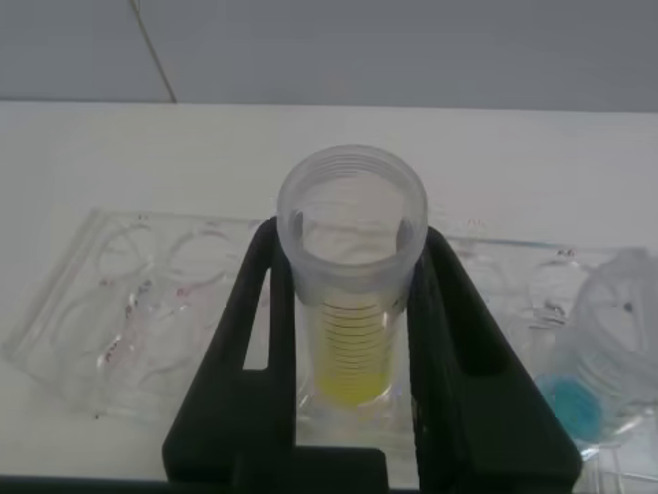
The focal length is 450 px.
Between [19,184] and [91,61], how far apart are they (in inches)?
4.67

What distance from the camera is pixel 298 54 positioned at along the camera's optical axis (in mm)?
323

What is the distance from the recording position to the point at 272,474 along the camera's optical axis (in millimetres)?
60

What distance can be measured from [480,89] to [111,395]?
0.31 m

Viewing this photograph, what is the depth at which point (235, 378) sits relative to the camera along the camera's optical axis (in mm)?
77

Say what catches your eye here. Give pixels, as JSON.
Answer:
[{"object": "clear rack", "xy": [122, 316]}]

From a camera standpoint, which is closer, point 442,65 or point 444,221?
point 444,221

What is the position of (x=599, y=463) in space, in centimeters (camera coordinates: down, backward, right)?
(9.3, -19.3, 11.6)

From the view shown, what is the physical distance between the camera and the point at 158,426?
21.7cm

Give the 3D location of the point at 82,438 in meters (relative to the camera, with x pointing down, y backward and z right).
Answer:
(0.097, -0.217, -0.124)

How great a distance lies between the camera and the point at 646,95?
302mm

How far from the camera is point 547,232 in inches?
10.40

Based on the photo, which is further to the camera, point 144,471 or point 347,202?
point 144,471

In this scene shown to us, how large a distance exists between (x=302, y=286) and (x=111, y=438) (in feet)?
0.55

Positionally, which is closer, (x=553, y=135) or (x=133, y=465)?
(x=133, y=465)

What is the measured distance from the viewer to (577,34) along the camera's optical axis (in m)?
0.28

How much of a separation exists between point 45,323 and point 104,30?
228 mm

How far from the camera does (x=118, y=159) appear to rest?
0.34m
